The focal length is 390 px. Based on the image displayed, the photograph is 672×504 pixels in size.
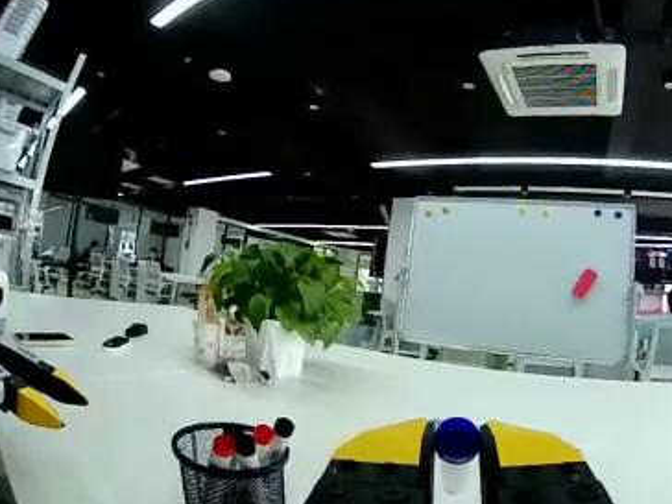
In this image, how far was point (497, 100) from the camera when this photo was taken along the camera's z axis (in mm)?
3014

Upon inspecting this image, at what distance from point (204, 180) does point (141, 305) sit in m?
4.511

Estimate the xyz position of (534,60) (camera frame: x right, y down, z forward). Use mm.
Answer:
(1187, -1244, 2015)

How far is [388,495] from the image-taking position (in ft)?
0.224

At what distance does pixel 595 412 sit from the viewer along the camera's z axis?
601mm

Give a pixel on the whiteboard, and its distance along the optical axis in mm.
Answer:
(516,277), 1325 mm

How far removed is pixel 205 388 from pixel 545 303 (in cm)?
115.6

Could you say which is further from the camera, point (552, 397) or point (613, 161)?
point (613, 161)

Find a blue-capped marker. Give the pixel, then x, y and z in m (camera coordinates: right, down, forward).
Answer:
(456, 442), at (0.033, 0.057, 0.101)

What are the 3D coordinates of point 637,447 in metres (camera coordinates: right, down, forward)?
(0.435, 0.313, 0.404)

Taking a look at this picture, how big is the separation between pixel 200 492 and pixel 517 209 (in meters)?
1.421

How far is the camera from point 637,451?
389mm

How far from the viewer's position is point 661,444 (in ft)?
1.283

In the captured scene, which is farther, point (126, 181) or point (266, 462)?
point (126, 181)

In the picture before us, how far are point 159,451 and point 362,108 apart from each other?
3.631 m

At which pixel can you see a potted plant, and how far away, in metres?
[285, 292], 0.805 metres

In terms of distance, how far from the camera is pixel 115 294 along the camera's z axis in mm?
5773

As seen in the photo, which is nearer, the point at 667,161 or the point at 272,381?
the point at 272,381

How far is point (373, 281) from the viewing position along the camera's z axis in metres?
5.314

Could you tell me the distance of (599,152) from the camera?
10.957 ft

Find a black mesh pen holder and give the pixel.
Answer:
[231,495]
